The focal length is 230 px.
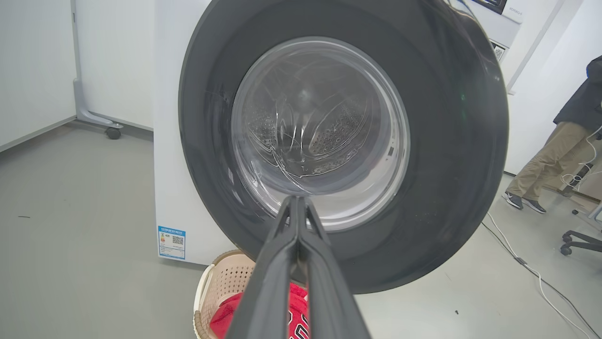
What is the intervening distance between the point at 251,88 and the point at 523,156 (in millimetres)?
3575

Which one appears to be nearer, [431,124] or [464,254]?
[431,124]

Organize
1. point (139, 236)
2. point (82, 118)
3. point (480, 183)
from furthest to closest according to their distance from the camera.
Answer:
point (82, 118), point (139, 236), point (480, 183)

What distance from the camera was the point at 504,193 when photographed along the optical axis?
2.105 m

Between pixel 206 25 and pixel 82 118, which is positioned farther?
pixel 82 118

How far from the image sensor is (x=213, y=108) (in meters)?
0.419

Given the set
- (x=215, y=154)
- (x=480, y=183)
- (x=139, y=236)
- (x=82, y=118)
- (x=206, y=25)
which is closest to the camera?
(x=480, y=183)

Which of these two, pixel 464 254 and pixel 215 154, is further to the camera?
pixel 464 254

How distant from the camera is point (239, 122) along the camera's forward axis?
457 mm

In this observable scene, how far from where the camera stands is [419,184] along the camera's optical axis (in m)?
0.302

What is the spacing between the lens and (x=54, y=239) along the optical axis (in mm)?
583

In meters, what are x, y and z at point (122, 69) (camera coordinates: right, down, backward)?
(-0.728, -0.392, -0.922)

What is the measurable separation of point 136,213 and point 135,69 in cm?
59.3

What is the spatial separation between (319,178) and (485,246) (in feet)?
3.869

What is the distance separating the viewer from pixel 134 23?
33.04 inches

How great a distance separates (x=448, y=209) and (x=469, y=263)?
996 millimetres

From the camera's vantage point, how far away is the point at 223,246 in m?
0.585

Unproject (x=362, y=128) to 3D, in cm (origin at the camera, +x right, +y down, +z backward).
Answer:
(12.5, -7.5, -47.6)

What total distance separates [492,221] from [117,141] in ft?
7.159

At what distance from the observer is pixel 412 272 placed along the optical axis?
1.020 ft

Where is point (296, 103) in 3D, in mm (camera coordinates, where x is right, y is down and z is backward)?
(-10, -124, -466)

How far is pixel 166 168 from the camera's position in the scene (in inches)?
19.22

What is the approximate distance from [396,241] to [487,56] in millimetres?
241
